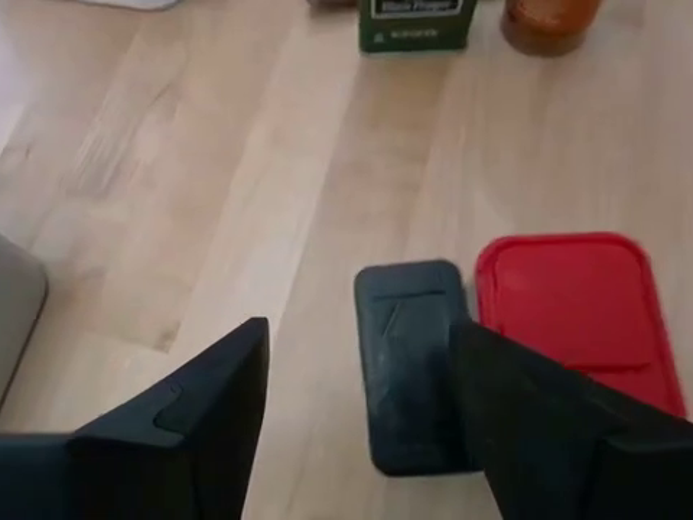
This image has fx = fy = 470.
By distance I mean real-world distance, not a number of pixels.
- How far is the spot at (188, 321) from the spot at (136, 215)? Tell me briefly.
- Just about 0.066 meters.
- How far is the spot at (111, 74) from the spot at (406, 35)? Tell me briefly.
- Just about 0.172 meters.
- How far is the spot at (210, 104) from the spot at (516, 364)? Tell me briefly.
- Just about 0.230 meters.
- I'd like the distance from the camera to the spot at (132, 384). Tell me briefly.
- 0.208 meters from the camera.
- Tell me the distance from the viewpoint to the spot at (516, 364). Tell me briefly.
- About 0.081 meters from the camera.
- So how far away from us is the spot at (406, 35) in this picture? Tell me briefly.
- Roughly 0.248 meters from the viewpoint.
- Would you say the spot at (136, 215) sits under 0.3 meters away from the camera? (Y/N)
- Y.
